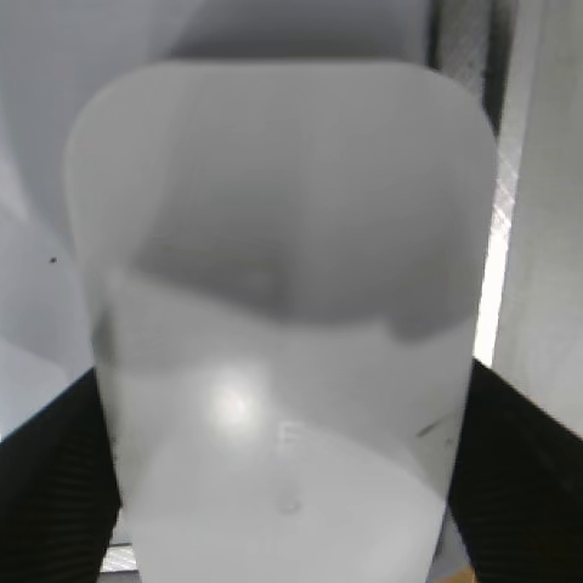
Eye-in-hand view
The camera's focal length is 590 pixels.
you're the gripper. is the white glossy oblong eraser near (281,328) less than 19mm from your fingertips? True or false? false
